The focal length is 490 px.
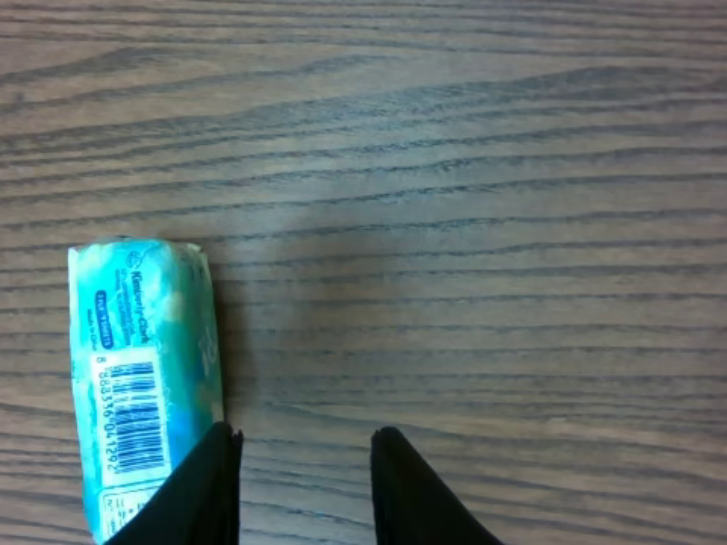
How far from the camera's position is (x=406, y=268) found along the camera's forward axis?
167 mm

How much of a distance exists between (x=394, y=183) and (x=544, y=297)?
63mm

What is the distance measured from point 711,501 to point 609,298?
76mm

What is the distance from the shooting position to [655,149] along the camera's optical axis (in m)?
0.170

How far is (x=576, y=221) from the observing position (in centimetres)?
17.0

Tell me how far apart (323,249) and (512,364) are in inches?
2.93

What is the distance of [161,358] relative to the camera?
11.6 cm

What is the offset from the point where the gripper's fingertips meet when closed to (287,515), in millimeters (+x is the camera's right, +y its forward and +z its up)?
(-18, 73, -50)

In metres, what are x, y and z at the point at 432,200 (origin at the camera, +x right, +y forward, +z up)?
(0.023, 0.167, 0.024)

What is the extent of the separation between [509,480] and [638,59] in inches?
5.79

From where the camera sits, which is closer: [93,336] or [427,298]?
[93,336]

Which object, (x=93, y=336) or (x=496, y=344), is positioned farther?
(x=496, y=344)

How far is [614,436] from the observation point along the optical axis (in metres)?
0.173

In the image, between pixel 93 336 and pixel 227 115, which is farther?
pixel 227 115

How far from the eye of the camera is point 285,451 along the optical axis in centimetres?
16.7

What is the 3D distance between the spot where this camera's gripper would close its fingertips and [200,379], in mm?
48

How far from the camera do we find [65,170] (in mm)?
160

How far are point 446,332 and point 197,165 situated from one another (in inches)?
3.99

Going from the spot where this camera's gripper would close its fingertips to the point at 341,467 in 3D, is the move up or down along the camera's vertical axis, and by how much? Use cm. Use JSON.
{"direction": "down", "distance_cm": 3.2}

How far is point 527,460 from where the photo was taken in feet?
0.562

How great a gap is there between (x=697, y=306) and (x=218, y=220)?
16.3 centimetres

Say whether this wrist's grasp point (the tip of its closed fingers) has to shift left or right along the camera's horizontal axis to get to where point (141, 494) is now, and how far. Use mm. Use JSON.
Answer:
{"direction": "left", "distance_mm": 44}

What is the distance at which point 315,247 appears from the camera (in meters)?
0.166

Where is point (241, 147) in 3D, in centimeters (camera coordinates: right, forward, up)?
(-4.2, 16.3, 4.2)

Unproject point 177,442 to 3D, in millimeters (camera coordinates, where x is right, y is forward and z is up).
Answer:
(-45, 116, -42)
